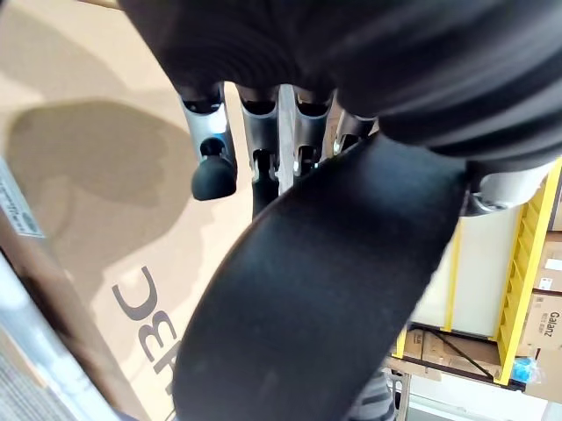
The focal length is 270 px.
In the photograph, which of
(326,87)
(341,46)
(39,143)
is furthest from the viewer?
(39,143)

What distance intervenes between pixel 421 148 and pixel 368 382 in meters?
0.068

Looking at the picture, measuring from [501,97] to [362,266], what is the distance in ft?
0.149

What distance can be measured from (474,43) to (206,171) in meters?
0.092

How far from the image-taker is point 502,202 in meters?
0.087

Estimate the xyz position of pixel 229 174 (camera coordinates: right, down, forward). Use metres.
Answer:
(-0.025, -0.021, 0.115)

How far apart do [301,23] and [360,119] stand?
0.064 meters

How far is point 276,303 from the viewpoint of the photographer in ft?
0.221

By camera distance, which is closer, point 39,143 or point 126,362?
point 39,143

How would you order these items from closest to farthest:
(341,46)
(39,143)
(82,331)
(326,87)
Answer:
(341,46)
(326,87)
(39,143)
(82,331)

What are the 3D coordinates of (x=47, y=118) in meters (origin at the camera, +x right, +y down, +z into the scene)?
(-0.175, -0.077, 0.200)

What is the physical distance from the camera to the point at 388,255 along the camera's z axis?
0.071 meters

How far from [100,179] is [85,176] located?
1.0cm

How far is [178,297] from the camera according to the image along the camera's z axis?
0.986 ft

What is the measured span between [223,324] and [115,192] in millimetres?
221

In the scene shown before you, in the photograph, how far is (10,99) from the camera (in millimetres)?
185

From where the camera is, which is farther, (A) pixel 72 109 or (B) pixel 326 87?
(A) pixel 72 109

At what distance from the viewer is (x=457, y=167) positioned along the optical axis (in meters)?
0.083

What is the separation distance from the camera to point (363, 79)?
6.2cm

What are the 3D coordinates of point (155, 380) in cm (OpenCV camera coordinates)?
(-14.1, 16.7, 29.4)

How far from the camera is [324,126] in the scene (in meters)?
0.117

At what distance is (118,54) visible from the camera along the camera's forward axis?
0.756 feet
